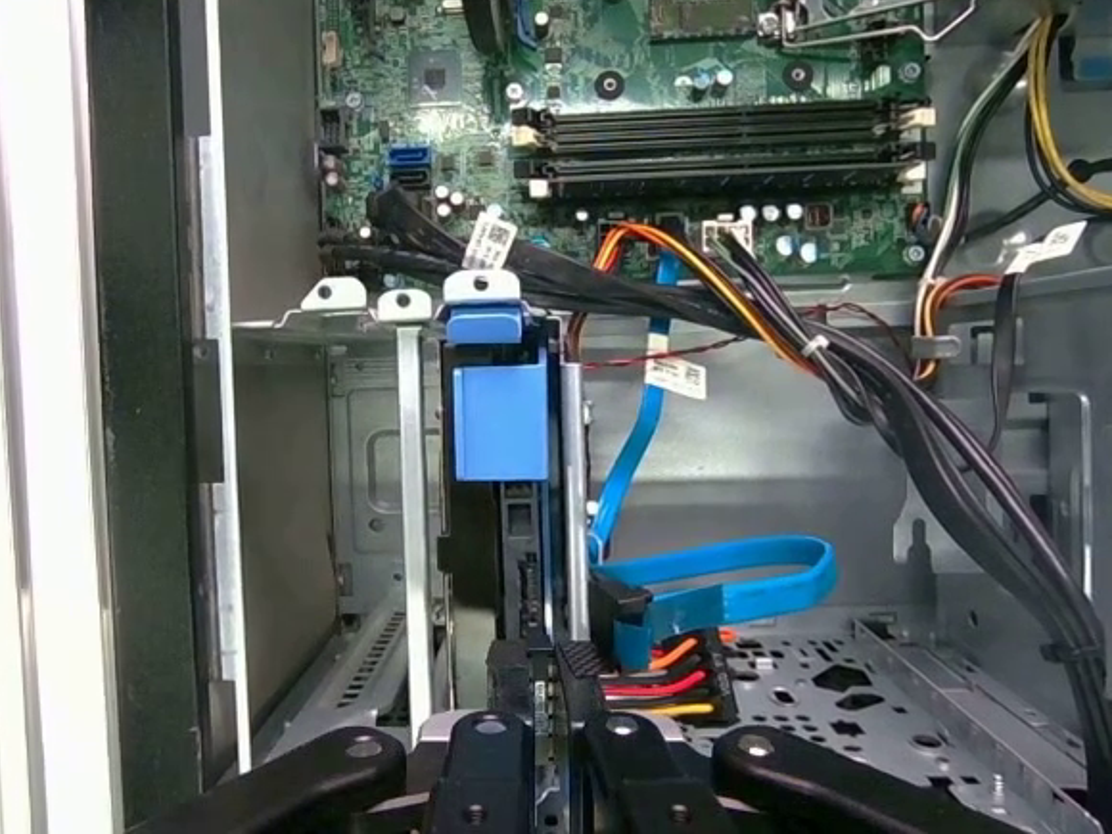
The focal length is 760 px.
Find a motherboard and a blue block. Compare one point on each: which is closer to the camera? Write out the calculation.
Motherboard: pixel (572, 75), depth ≈ 31.2 cm
Blue block: pixel (501, 413), depth ≈ 17.5 cm
Depths: 17.5 < 31.2
Answer: blue block
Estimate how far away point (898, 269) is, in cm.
30.5
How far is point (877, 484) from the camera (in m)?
0.324
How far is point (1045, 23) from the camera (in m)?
0.286
